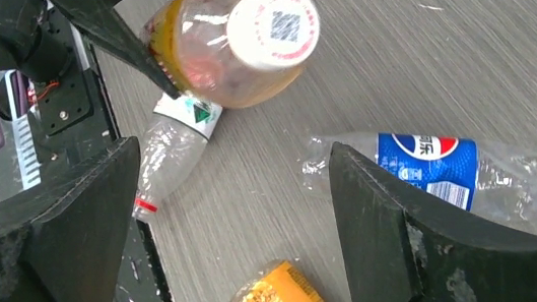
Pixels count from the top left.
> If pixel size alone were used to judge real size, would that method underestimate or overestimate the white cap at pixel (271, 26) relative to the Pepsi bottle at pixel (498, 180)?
overestimate
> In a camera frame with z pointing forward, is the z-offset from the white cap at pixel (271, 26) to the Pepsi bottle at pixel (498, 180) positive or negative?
positive
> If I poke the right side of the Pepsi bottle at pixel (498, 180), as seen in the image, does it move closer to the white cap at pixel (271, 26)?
yes
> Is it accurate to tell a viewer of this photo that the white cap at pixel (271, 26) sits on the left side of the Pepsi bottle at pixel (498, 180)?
yes
